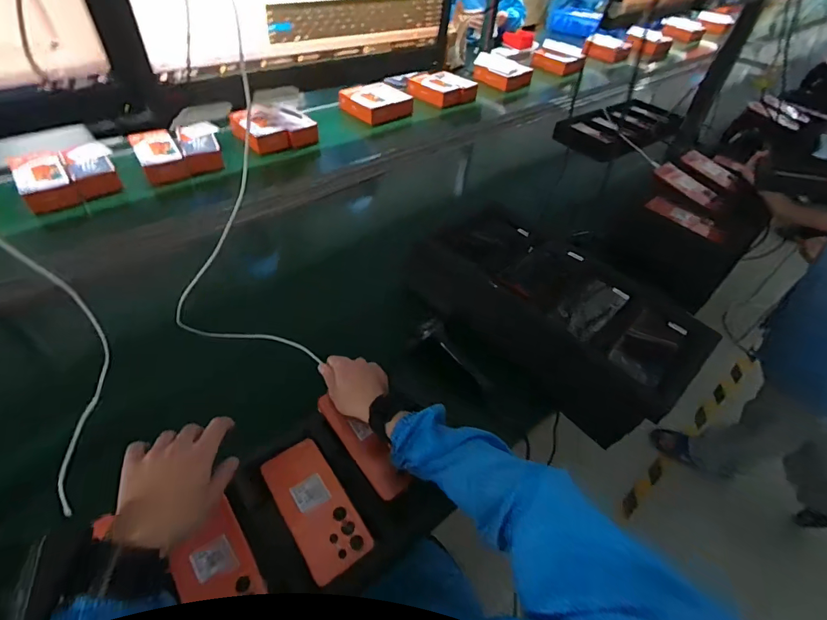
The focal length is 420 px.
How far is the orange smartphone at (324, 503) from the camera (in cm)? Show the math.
Edges: (281, 452), (349, 568)
True size across the line of sight ≈ 17.0 cm
Size in pixels = √((349 − 281)² + (568 − 452)²) = 134 px
Distance = focal length × true size / size in pixels = 420 × 17.0 / 134 = 53.3 cm
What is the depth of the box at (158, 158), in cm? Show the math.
Edges: (147, 131), (172, 183)
True size across the line of sight ≈ 16.8 cm
Size in pixels = √((172 − 147)² + (183 − 131)²) = 58 px
Distance = focal length × true size / size in pixels = 420 × 16.8 / 58 = 121.7 cm
